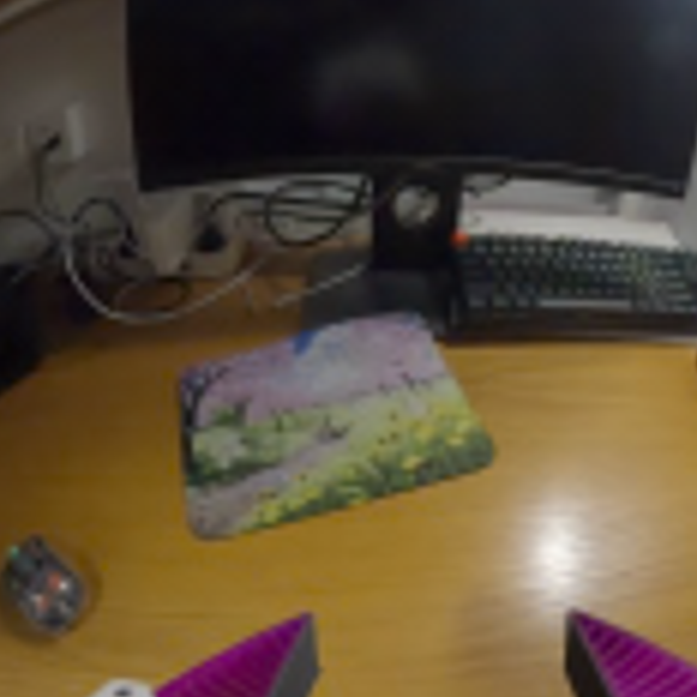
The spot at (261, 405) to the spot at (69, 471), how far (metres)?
0.204
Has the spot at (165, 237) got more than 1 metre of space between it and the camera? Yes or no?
no
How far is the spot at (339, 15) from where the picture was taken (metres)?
0.381
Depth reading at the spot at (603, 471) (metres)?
0.414
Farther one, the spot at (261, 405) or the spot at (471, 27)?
spot at (261, 405)
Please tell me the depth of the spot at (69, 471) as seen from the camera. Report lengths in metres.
0.443
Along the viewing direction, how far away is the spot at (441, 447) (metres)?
0.442
